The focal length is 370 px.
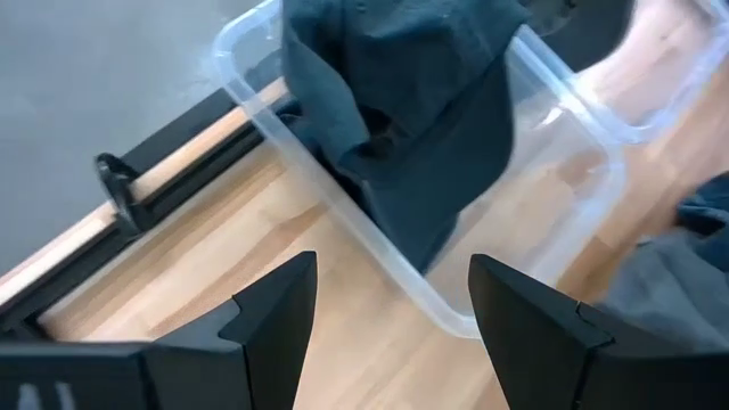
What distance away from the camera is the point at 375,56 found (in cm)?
23.0

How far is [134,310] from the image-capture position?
0.320 m

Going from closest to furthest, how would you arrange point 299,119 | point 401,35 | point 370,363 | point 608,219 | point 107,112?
point 401,35, point 299,119, point 370,363, point 608,219, point 107,112

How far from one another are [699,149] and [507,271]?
1.863 feet

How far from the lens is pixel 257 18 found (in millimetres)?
240

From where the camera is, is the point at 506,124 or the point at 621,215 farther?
the point at 621,215

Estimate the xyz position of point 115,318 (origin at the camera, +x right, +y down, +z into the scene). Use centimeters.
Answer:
(-21.8, 9.5, 31.6)

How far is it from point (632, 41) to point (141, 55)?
137.4 cm

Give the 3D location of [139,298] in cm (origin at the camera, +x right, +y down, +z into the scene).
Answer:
(-20.1, 8.0, 32.3)

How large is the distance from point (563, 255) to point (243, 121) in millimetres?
298

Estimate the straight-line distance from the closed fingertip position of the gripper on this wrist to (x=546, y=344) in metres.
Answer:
0.047

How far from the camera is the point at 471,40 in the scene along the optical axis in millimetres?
239

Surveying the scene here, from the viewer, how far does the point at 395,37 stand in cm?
22.5

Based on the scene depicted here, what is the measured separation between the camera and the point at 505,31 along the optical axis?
0.248 m

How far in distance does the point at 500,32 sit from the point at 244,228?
10.64 inches

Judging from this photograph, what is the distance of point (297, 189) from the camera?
0.370 m

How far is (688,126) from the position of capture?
0.486 m

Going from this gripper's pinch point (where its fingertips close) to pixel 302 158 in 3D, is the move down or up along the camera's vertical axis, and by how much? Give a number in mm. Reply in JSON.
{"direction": "up", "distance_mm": 50}

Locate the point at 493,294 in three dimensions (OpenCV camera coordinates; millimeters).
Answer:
(31, 21, 91)

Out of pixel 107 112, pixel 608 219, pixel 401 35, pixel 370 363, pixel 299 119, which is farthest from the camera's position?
pixel 107 112

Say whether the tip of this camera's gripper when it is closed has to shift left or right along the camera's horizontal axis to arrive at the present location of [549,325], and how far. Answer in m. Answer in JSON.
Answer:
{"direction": "right", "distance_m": 0.024}

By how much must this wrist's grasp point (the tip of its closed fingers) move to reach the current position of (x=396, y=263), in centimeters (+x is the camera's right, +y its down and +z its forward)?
(0.8, 1.4, 11.2)

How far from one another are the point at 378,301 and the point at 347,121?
22.6cm

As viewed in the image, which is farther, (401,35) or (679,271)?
(679,271)

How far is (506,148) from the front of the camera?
31.3cm

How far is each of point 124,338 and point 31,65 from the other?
4.386 ft
